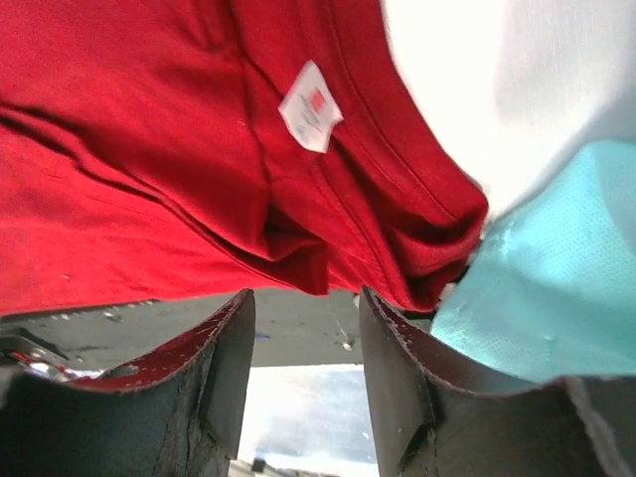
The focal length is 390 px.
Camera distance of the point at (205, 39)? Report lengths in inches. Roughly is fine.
5 inches
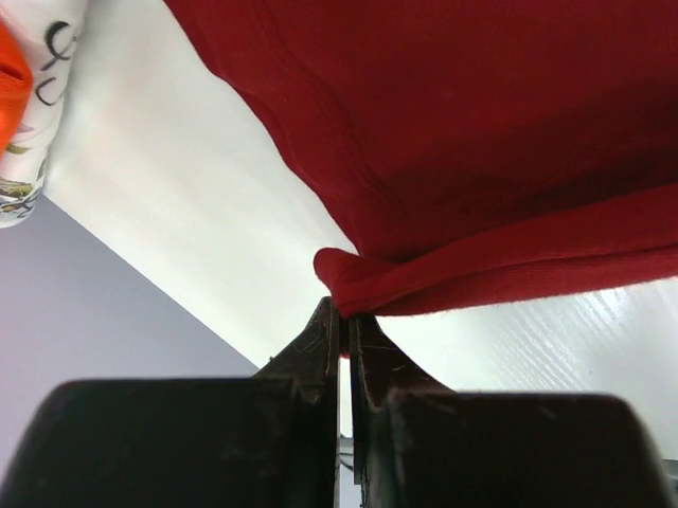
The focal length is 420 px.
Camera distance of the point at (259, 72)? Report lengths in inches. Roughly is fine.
5 inches
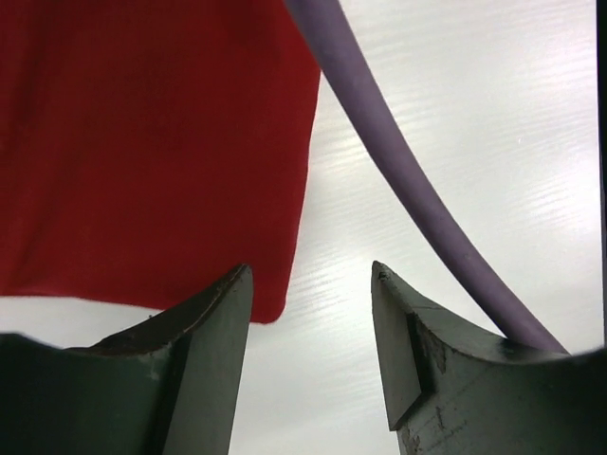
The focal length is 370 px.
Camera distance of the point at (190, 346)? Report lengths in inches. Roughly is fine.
3 inches
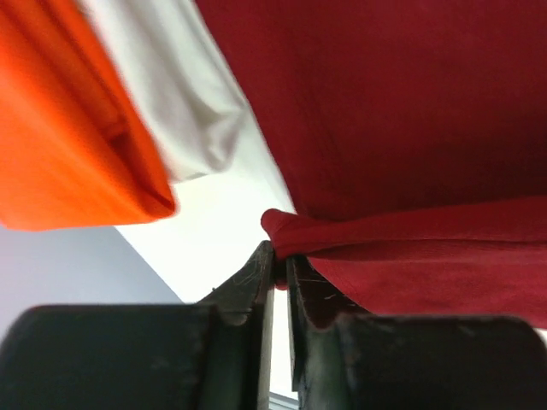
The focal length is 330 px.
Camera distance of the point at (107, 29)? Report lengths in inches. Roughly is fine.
5 inches
